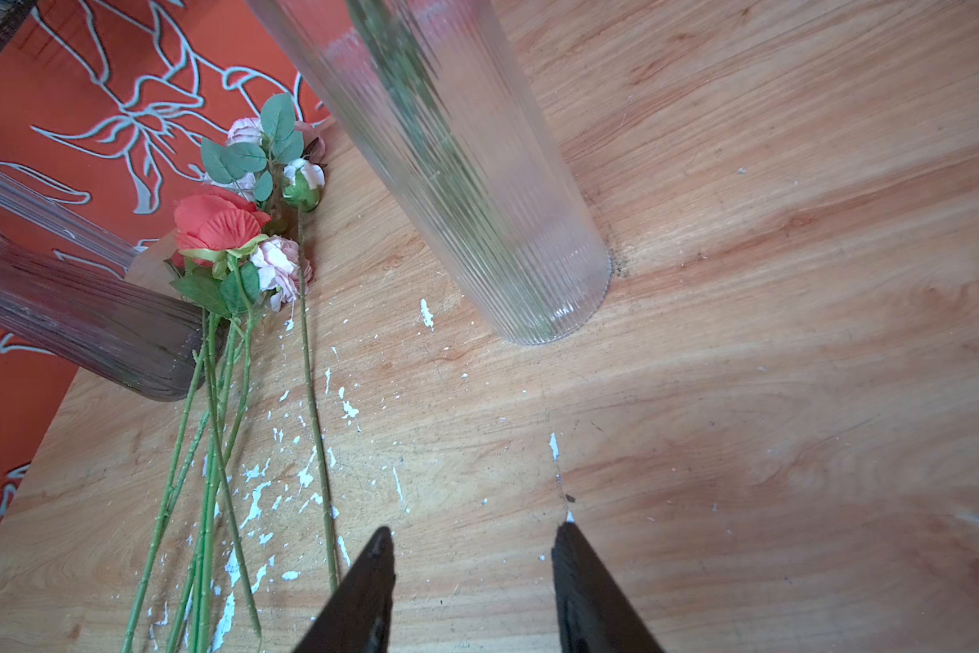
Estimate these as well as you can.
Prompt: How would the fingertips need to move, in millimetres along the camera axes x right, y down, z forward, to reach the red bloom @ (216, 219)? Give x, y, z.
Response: (-243, -144, 260)

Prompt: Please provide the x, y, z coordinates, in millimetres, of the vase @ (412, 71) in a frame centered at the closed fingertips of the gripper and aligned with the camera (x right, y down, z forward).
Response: (-21, -131, 34)

